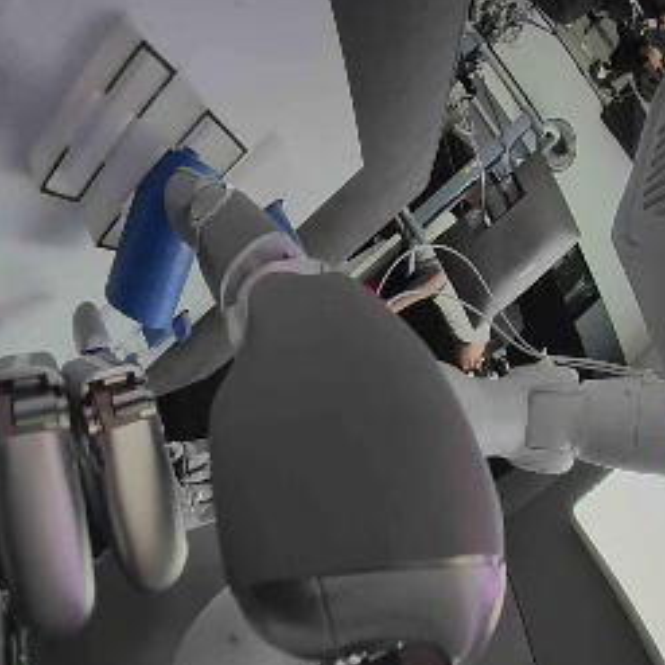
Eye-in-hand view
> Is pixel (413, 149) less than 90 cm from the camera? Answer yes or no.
yes
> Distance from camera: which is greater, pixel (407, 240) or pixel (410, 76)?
pixel (407, 240)
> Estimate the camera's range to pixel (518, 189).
approximately 144.3 cm
